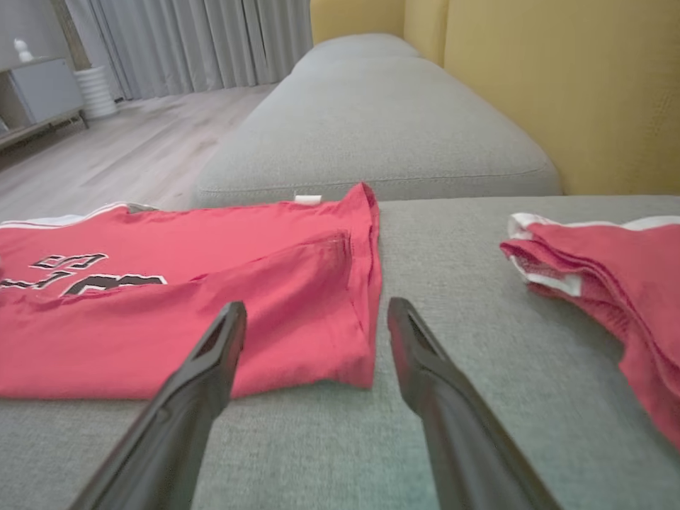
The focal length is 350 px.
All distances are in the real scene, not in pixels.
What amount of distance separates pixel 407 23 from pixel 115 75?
9.214 ft

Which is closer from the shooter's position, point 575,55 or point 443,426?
point 443,426

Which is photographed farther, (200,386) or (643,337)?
(643,337)

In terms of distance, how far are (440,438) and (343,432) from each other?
8.5 cm

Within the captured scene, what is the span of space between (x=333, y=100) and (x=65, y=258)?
1.989 ft

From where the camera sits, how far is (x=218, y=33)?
3133 millimetres

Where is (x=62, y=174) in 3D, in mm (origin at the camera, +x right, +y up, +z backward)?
(-1418, 417, -1690)

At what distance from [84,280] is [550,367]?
299mm

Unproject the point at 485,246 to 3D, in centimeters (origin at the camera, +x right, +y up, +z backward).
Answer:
(10.2, 0.6, -25.7)

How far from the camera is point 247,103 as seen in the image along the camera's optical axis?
271.4 centimetres

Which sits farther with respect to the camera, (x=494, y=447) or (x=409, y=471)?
(x=409, y=471)

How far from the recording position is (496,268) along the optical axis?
0.761ft

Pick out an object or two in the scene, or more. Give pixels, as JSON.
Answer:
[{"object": "seat", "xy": [462, 378]}]

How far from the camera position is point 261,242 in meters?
0.278

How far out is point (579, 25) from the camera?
1.674 ft

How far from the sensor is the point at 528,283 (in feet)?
0.689

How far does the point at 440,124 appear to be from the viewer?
1.903ft

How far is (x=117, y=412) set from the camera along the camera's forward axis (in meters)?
0.153
